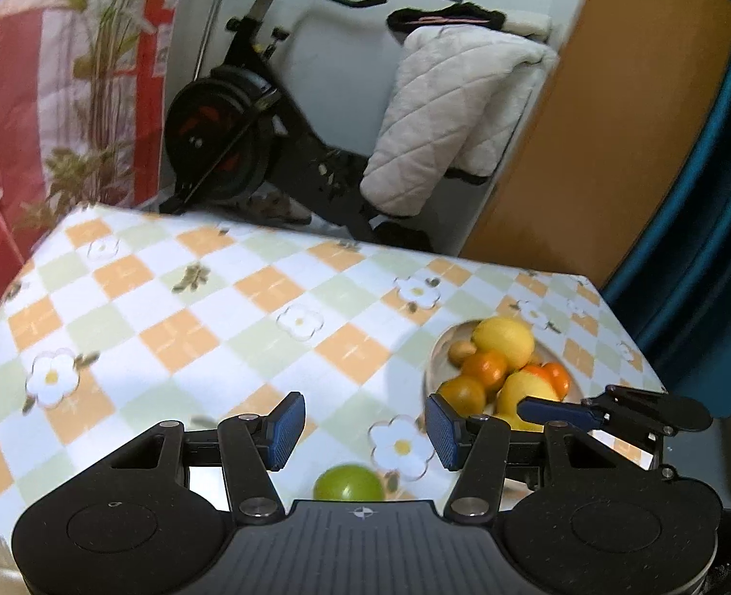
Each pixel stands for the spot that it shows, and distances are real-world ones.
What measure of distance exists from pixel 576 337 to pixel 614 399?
0.297 m

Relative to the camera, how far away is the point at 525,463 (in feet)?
0.296

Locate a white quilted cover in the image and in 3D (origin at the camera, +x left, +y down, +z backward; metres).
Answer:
[450, 135], at (-0.178, -0.344, -0.693)

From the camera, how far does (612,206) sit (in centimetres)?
55.8

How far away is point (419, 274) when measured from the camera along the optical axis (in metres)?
0.454

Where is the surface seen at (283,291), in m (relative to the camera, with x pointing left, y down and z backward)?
(0.083, -0.006, -0.359)

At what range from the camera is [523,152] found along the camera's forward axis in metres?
0.568

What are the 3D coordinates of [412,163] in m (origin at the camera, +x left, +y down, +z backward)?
(-0.101, -0.292, -0.740)

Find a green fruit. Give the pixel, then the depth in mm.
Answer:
[349, 484], 193 mm

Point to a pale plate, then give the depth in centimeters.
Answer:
[433, 361], 31.5 centimeters

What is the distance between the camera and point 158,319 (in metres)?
0.285

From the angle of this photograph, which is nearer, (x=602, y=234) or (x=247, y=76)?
(x=602, y=234)

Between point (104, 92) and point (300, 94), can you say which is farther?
point (300, 94)

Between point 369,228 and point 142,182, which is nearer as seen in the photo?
point 142,182

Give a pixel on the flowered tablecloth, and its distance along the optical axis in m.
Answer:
(180, 327), 0.287 m

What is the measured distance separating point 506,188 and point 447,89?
24.7cm

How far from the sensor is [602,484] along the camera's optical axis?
56 mm

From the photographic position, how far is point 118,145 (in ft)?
2.228

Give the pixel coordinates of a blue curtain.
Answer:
(700, 231)

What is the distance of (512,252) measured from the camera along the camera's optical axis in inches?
27.06

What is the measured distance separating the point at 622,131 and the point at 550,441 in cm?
65.8
